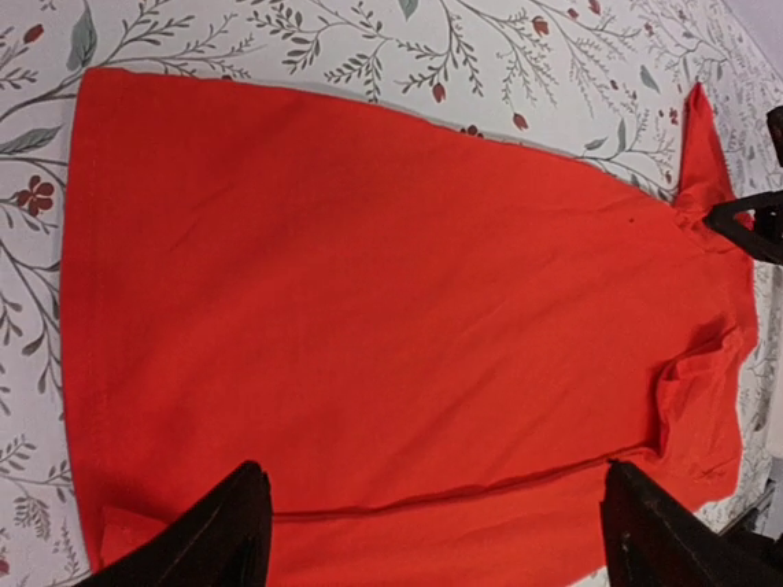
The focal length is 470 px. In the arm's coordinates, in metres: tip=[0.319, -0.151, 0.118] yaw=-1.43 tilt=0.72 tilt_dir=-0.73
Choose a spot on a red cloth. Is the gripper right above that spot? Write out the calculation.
Red cloth: at (379, 305)
Spot straight below the gripper: (288, 373)
Gap right in the picture ≈ 0.044 m
Gap up in the picture ≈ 0.027 m
Picture right, in the arm's axes = (cos(yaw), sin(yaw)) = (cos(-1.43), sin(-1.43)) = (0.140, -0.990)
Picture up, in the arm's axes = (-sin(yaw), cos(yaw)) = (0.990, 0.140)
Move = gap right × picture right + gap up × picture up = 0.044 × (0.140, -0.990) + 0.027 × (0.990, 0.140) = (0.033, -0.040) m
New position = tip + move = (0.319, -0.151) + (0.033, -0.040) = (0.352, -0.191) m
Length of the move = √(0.033² + (-0.040)²) = 0.052 m
Lined up (within 0.02 m)? 0.052 ≥ 0.02, so no
